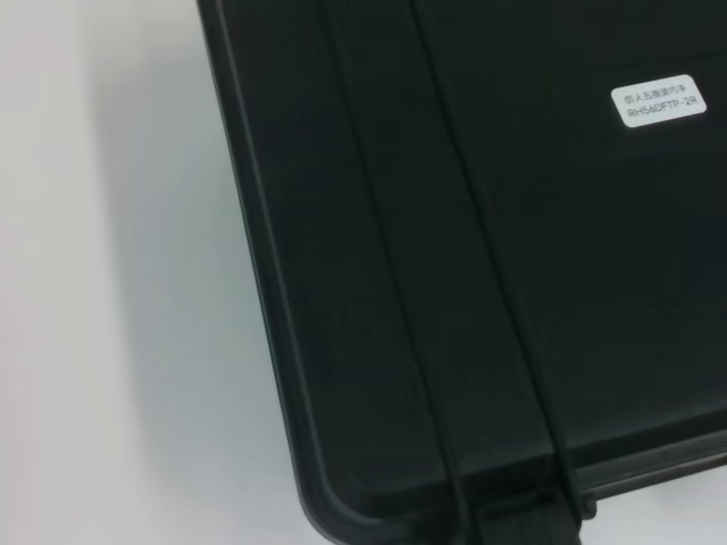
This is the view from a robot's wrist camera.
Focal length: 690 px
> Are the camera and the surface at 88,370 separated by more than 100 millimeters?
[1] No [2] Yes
2
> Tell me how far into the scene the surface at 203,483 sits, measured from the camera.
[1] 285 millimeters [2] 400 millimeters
1
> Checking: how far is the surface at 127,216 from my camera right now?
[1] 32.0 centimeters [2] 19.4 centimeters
1
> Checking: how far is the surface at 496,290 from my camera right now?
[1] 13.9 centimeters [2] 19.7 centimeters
2
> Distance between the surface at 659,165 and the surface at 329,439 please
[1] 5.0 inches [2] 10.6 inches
1
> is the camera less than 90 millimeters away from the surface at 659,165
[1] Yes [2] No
2
